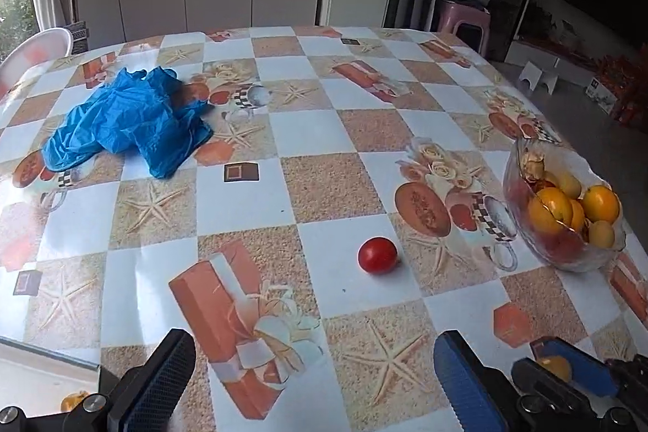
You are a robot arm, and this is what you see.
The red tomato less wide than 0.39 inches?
Nope.
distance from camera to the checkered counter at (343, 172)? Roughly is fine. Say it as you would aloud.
Ten inches.
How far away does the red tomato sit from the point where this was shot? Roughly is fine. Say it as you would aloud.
Eight inches.
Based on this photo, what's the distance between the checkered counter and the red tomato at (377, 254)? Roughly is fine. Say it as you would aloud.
Three inches.
